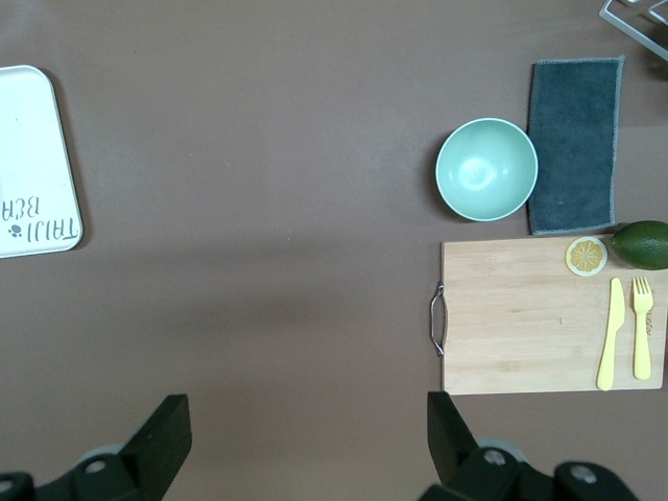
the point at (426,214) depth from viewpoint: 23.1 inches.
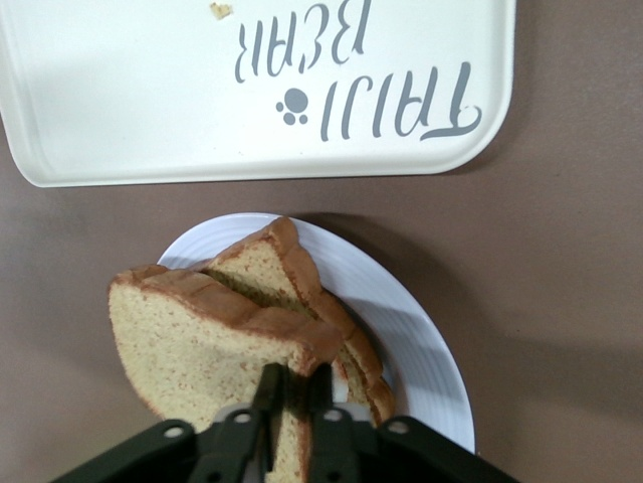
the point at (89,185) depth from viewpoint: 11.9 inches.
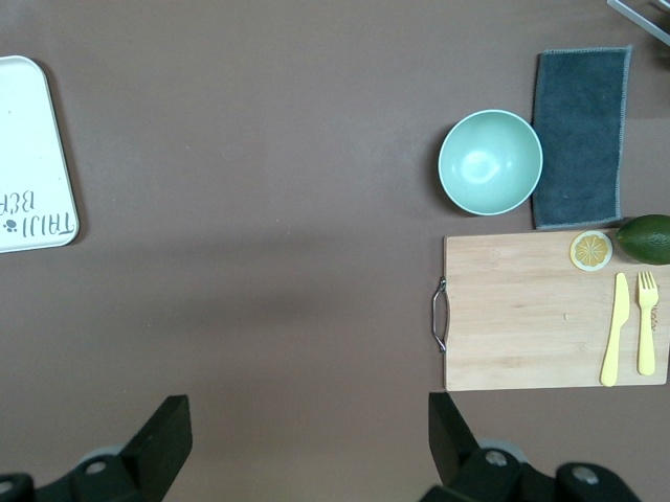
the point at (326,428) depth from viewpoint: 25.0 inches.
